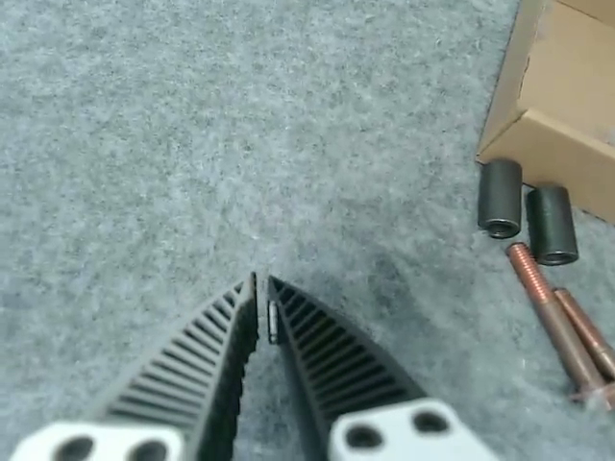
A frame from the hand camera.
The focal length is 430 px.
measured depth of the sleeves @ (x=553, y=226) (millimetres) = 193
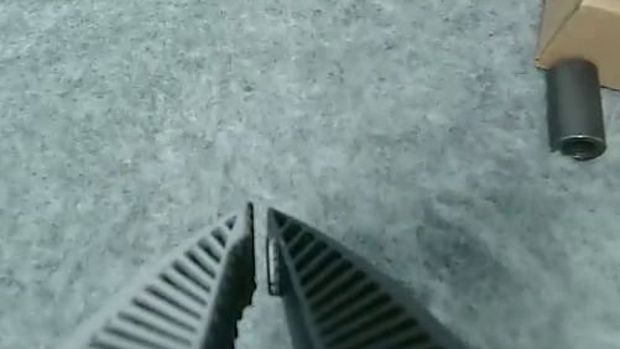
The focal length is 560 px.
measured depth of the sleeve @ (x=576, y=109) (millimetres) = 198
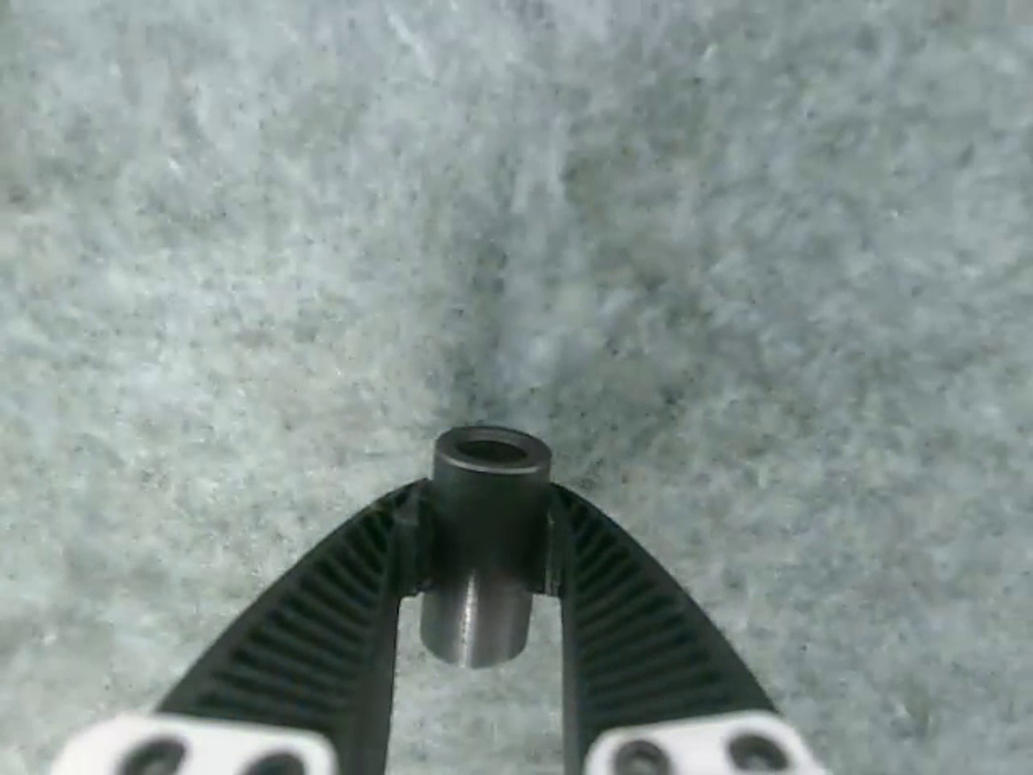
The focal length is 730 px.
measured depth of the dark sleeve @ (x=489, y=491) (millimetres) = 109
